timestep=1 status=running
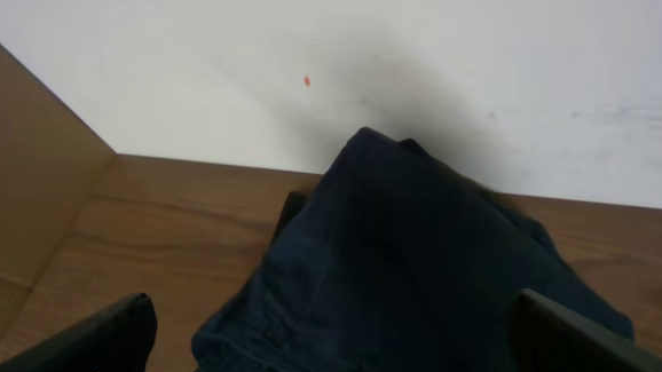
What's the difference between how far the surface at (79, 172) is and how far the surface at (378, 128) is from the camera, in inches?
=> 4.9
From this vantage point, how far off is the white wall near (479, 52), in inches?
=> 11.5
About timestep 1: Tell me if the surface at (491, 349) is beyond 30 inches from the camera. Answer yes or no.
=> no
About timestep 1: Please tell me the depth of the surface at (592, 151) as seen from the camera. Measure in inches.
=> 14.2
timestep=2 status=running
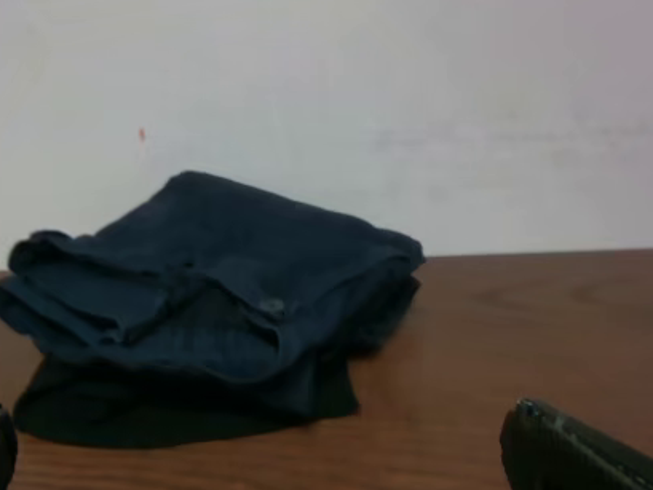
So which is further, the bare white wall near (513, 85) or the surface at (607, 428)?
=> bare white wall near (513, 85)
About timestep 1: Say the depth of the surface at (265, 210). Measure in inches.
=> 19.3
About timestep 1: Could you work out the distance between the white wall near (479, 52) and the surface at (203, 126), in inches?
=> 12.9
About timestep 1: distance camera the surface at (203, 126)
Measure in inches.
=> 18.3
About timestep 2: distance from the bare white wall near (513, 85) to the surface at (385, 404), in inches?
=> 14.7
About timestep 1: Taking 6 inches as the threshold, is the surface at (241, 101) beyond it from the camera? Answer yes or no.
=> yes
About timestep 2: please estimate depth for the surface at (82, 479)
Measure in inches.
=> 13.0
